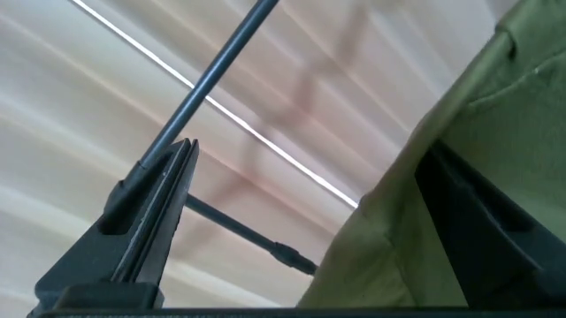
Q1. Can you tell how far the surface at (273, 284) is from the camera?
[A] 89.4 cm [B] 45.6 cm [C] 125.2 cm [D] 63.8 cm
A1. [A]

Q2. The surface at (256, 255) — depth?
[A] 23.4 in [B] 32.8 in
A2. [B]

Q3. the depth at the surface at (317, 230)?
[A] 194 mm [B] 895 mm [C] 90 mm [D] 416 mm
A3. [B]

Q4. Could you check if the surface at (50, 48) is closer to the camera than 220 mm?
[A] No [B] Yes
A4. [A]

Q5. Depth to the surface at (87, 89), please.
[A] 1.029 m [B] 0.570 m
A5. [B]

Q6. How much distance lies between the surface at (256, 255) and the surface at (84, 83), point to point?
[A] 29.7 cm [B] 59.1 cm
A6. [B]

